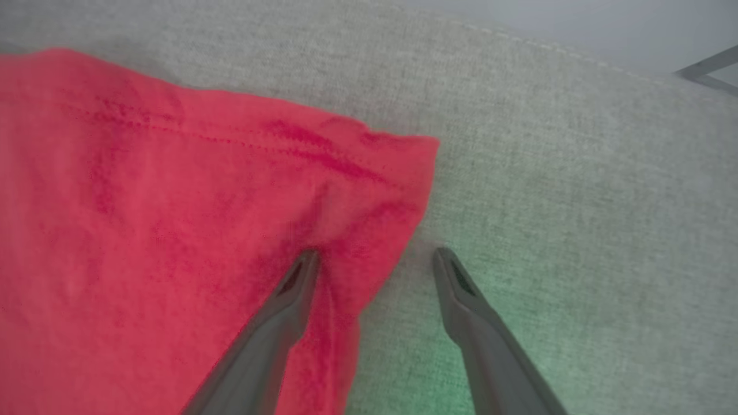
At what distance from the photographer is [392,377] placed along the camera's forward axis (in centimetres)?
11.9

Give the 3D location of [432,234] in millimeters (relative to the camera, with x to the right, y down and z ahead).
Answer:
(28, 13, 122)

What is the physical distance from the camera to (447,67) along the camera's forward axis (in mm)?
130

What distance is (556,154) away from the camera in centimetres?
12.7

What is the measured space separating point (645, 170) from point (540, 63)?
0.069 metres

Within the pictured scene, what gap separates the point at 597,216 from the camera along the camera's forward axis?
12.4 cm

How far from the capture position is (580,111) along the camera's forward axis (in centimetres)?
12.8

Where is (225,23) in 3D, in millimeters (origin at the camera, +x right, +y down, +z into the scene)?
(-68, -86, 132)

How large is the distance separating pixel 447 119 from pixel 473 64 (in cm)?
3.0

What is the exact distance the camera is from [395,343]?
0.392 feet

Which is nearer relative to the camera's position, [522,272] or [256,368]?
[256,368]

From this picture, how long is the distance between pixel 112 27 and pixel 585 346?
26.6 centimetres

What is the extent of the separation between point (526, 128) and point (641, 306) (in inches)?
3.73

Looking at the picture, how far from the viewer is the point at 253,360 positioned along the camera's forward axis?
0.204 feet

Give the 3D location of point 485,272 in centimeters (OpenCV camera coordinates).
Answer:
(5.0, 2.9, 12.2)

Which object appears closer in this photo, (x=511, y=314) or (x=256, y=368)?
(x=256, y=368)

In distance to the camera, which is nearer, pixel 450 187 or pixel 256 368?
pixel 256 368

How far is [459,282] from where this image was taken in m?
0.087

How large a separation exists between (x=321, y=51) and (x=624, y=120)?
0.145m

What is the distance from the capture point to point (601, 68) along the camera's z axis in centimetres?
13.0

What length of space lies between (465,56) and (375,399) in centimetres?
15.7
